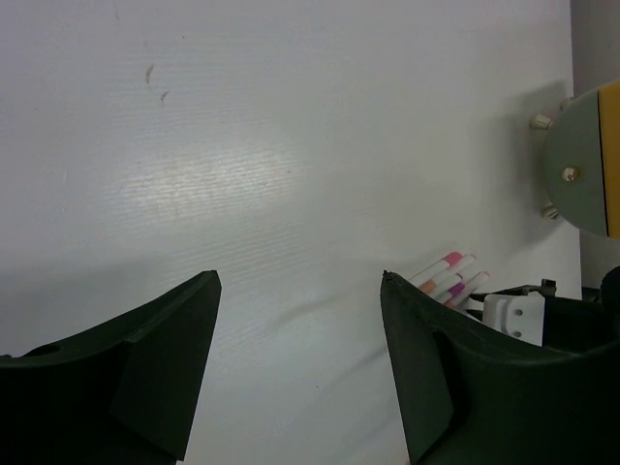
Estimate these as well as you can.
Input: Report the depth value at the surface at [313, 443]. Answer in a sentence.
Output: I'd estimate 36.4 cm.
Input: Estimate the camera's range to the surface at [492, 234]. Tell me briefly.
Output: Looks like 54.3 cm.
Input: I need the actual distance from the surface at [579, 341] to the surface at [313, 443], not the on-screen one. Answer in a sentence.
Output: That's roughly 26.9 cm.
Input: How much distance separates the camera from the surface at [54, 149]? Tell me briefly.
Output: Maybe 23.0 cm.
Input: What's the distance between the surface at [470, 382] and the surface at [492, 234]? Tell me briefly.
Output: Around 53.0 cm, point to point.
Input: Any idea how far the surface at [558, 248] is from the surface at [158, 96]? Tell me briefly.
Output: Roughly 70.5 cm in a straight line.
